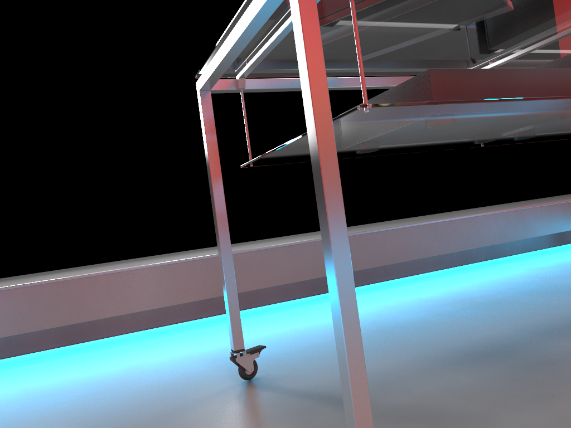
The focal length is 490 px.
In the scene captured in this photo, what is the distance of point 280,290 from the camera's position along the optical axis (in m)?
2.09

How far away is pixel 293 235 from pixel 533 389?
1934mm

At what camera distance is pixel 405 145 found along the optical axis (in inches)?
44.1

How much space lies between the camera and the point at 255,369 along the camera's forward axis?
1111 mm

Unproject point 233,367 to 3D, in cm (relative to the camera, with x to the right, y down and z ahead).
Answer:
(-13, 38, 122)

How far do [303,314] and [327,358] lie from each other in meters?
0.58

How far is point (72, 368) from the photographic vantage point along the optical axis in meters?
1.43

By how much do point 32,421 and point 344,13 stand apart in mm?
1013

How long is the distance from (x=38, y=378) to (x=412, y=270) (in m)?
1.63

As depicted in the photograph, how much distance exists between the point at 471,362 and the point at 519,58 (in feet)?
2.65

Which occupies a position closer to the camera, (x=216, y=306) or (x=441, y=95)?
(x=441, y=95)

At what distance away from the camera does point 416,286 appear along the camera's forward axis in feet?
6.64

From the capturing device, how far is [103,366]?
1.39 m

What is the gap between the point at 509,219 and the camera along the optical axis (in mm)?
2330

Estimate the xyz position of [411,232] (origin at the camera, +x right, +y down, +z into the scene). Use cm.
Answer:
(54, 8, 212)

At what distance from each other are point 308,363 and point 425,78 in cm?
69

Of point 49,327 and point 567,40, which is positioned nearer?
point 567,40

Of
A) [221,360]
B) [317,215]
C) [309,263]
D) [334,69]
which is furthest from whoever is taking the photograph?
[317,215]

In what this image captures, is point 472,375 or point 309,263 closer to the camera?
point 472,375

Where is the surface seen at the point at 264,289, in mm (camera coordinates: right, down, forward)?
(-89, 315, 2060)

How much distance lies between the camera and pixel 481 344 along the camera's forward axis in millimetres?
1141

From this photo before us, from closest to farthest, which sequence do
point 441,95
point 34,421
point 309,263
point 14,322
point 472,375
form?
point 441,95
point 472,375
point 34,421
point 14,322
point 309,263

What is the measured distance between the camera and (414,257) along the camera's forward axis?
211cm
